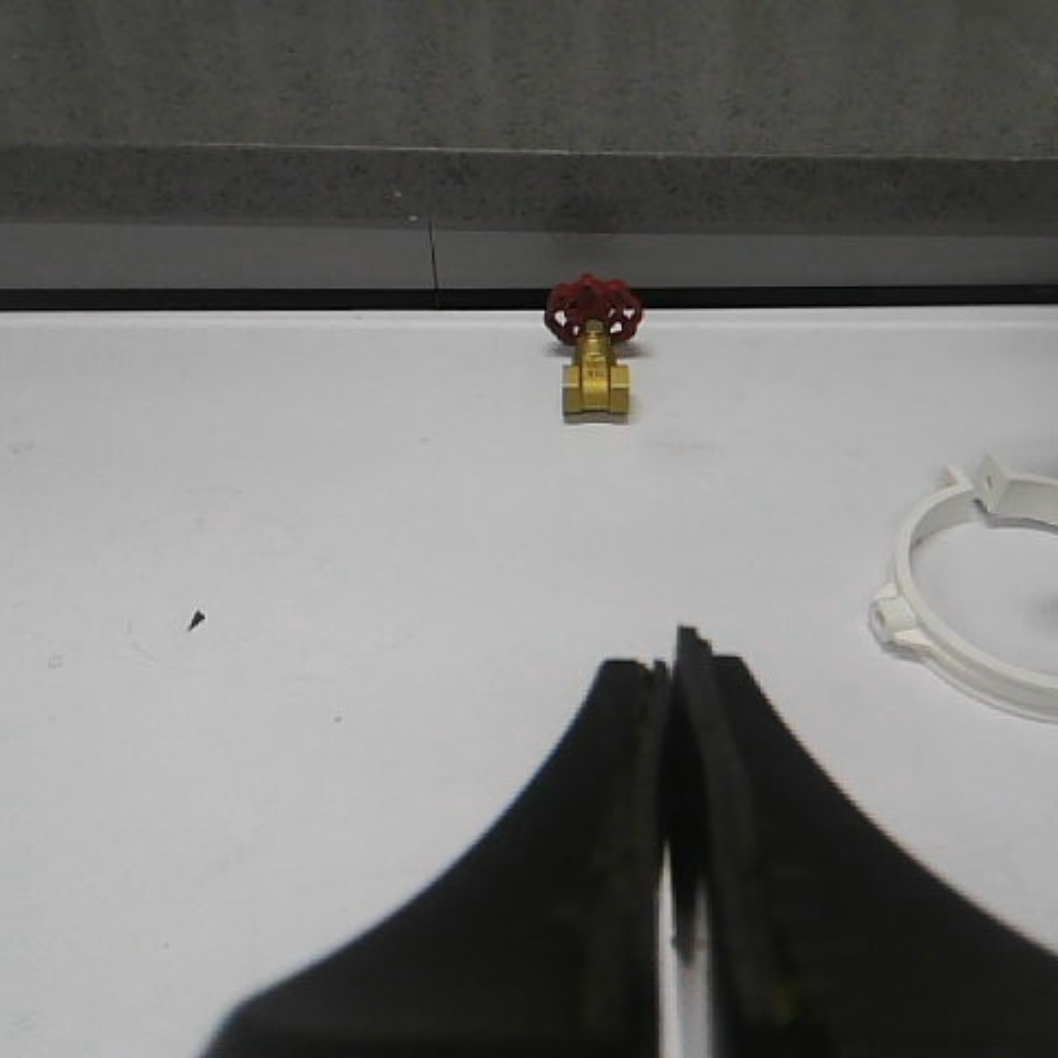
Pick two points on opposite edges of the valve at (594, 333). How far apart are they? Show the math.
True size ≈ 7.2 cm
Endpoints: (594, 276), (594, 413)
Apparent size = 413 − 276 = 137 px
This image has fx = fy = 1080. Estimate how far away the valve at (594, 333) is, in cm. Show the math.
Depth = focal length × true size / apparent size = 1080 × 7.2 / 137 = 56.8 cm
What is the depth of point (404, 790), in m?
0.382
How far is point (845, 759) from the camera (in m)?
0.402
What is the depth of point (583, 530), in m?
0.486
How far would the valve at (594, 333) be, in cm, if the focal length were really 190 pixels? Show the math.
Depth = focal length × true size / apparent size = 190 × 7.2 / 137 = 10.0 cm
